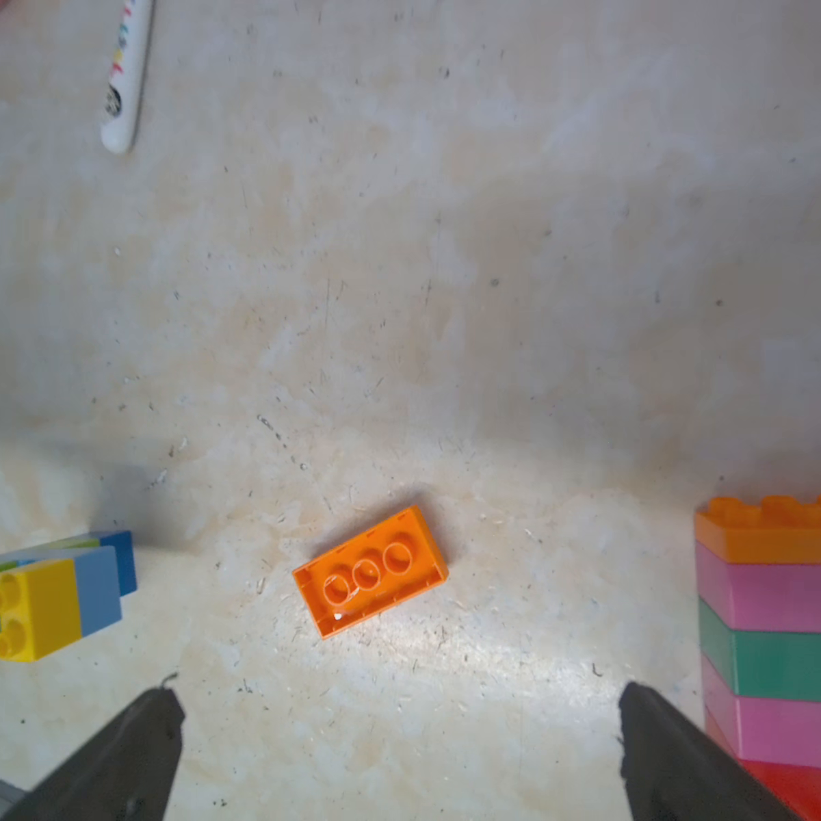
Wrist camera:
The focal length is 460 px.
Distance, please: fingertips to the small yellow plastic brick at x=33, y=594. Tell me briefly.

6 inches, roughly.

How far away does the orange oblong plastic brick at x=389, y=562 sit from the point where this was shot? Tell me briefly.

I'd estimate 8 inches.

